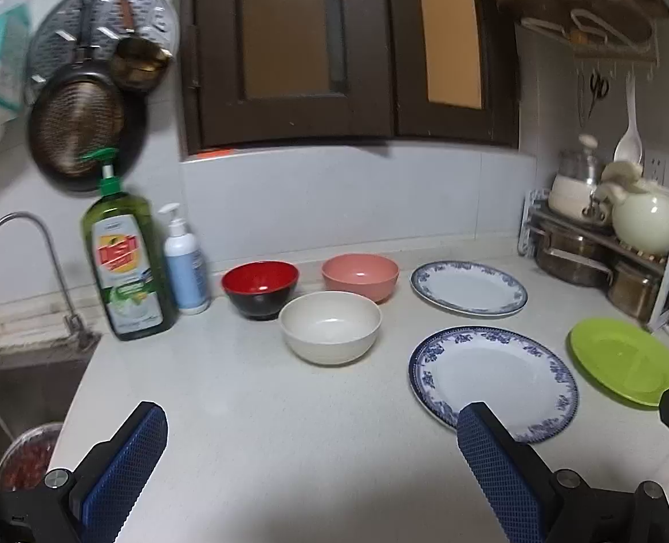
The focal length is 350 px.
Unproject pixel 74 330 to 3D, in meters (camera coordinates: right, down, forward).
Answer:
(-0.385, 0.079, 0.414)

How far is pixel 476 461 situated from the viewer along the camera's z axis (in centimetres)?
8.9

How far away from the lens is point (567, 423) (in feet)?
0.874

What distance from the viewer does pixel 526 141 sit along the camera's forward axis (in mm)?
677

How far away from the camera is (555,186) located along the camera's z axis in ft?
1.960

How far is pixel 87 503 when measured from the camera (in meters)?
0.050

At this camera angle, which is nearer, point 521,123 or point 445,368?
point 445,368

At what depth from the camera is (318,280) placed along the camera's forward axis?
596 mm

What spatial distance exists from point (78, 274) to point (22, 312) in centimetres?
15.5

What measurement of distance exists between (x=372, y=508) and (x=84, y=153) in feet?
1.769

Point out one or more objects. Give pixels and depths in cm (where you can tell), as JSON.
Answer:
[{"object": "pump bottle", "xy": [186, 265], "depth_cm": 46.8}, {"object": "white counter", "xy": [259, 459], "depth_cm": 26.6}, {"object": "large blue-rimmed plate", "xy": [492, 380], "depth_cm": 35.0}, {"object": "green dish soap bottle", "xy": [124, 265], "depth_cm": 39.5}, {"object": "white bowl", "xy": [330, 328], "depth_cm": 44.3}, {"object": "red-and-black bowl", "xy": [260, 289]}]

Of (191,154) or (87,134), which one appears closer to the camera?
(87,134)

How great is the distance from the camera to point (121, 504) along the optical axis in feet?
0.204

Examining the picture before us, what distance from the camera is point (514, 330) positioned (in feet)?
1.466

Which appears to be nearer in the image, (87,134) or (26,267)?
(87,134)

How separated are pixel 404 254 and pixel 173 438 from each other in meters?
0.485

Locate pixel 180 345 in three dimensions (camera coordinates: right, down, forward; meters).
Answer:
(-0.204, 0.096, 0.427)

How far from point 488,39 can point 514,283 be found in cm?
52.7
